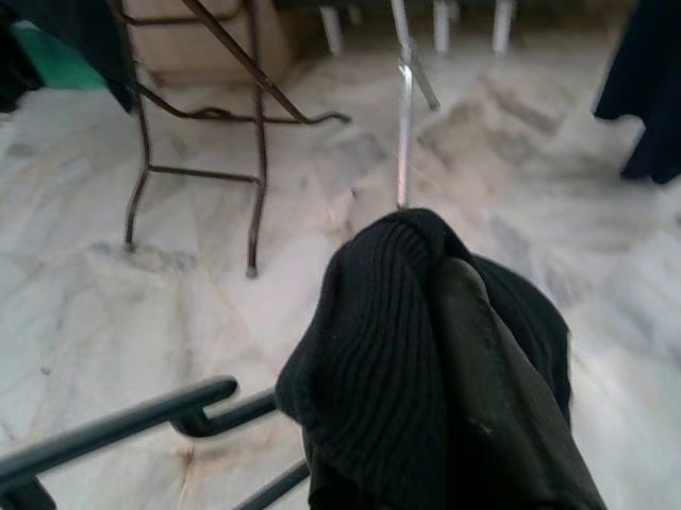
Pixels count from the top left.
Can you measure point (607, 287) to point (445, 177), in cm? 44.3 centimeters.
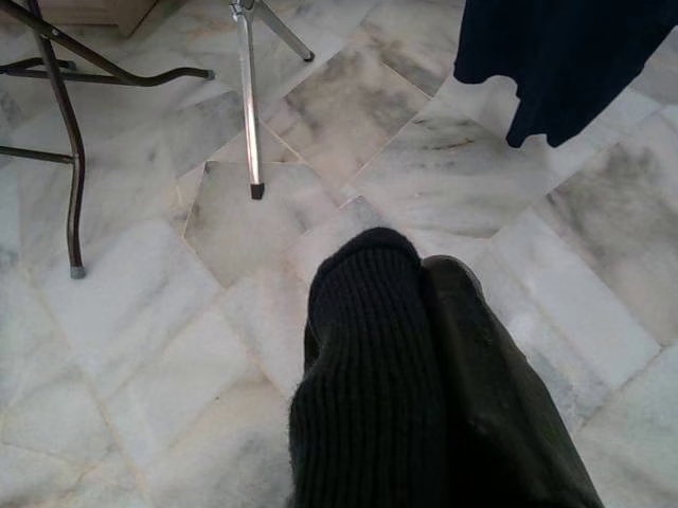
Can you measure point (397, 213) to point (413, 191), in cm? 6.1 centimeters.
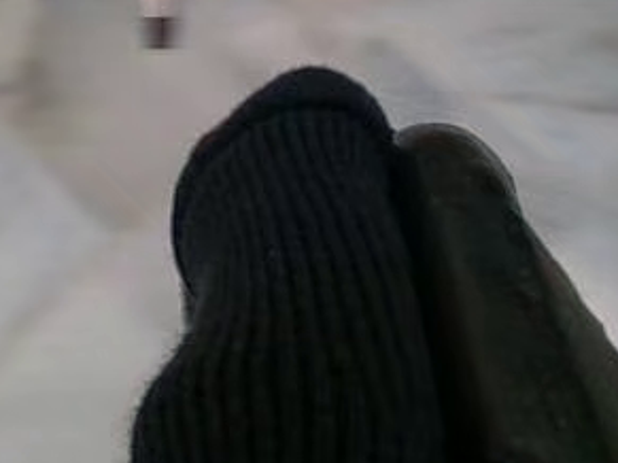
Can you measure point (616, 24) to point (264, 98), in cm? 84.3 centimeters.
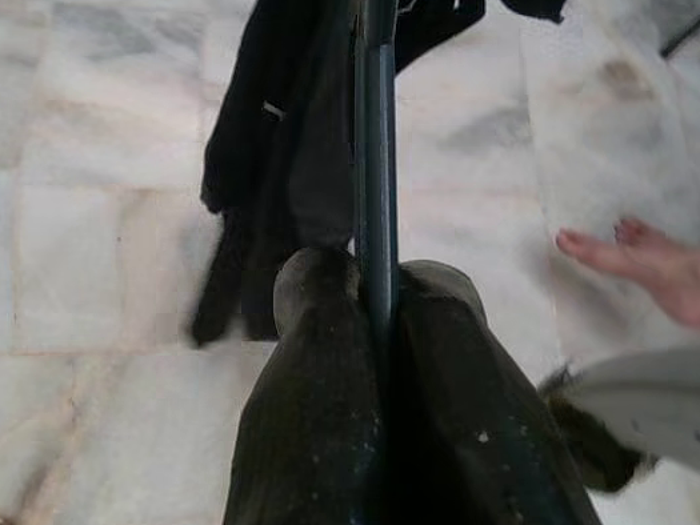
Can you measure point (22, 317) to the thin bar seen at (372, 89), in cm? 80.3 centimeters.
